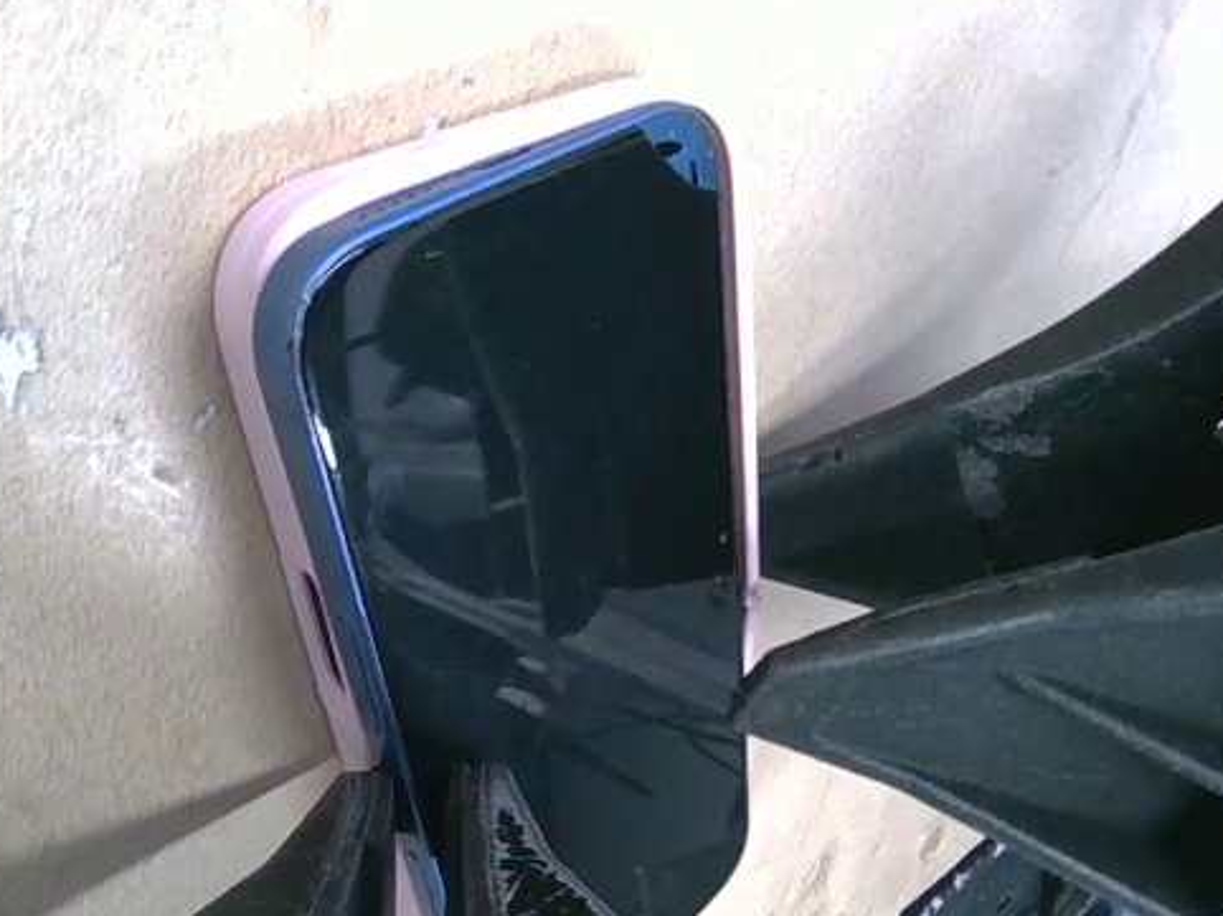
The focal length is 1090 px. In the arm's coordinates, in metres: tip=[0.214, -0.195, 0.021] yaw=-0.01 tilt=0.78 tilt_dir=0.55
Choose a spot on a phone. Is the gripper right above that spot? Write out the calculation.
Phone: pixel (480, 290)
Where the gripper would land: (357, 738)
Offset right in the image ≈ 0.008 m
Offset up in the image ≈ 0.065 m
Image right, in the arm's axes = (cos(yaw), sin(yaw)) = (cos(-0.01), sin(-0.01)) = (1.000, -0.010)
Image up, in the arm's axes = (-sin(yaw), cos(yaw)) = (0.010, 1.000)
Move = offset right * image right + offset up * image up = 0.008 * (1.000, -0.010) + 0.065 * (0.010, 1.000) = (0.009, 0.065) m
Goal = tip + move = (0.214, -0.195) + (0.009, 0.065) = (0.223, -0.130) m
Distance to move = sqrt(0.009^2 + 0.065^2) = 0.066 m
Lined up (within 0.02 m)? 0.066 >= 0.02, so no
